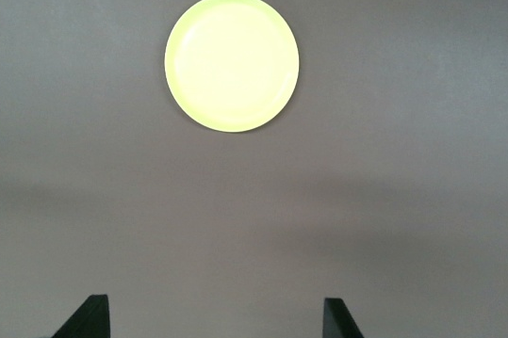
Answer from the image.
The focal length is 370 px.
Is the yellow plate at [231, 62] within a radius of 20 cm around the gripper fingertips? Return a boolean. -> False
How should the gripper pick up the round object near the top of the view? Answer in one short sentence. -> Move over to it and grip it gently by its rim.
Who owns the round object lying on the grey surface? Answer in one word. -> Unknown
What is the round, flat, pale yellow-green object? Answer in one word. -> Plate
